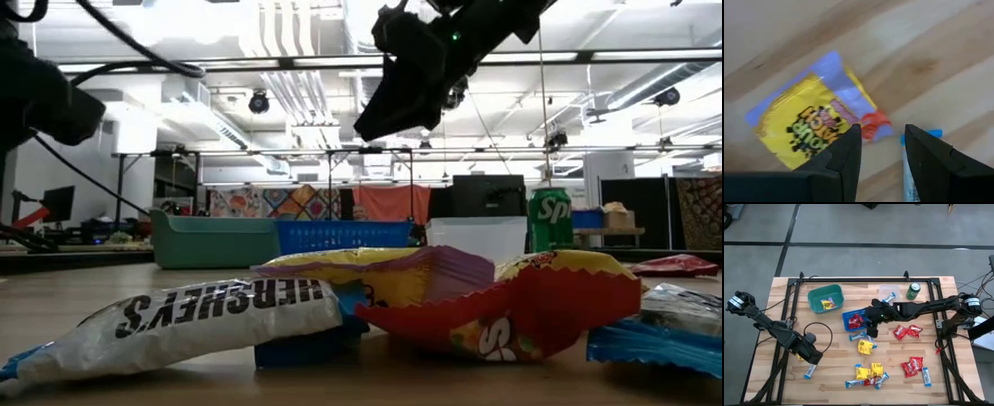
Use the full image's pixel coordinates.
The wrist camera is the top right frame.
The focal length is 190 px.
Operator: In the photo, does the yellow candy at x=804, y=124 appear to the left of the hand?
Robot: Yes.
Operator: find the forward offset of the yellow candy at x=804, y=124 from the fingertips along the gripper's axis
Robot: Approx. 2.2 cm.
